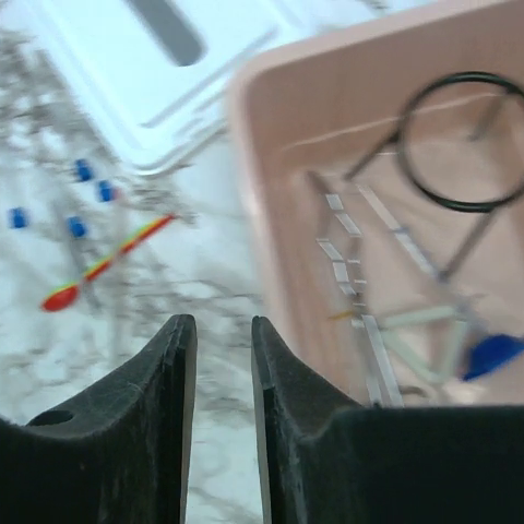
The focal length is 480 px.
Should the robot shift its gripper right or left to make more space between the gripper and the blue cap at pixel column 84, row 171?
right
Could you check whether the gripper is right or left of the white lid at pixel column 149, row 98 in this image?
right
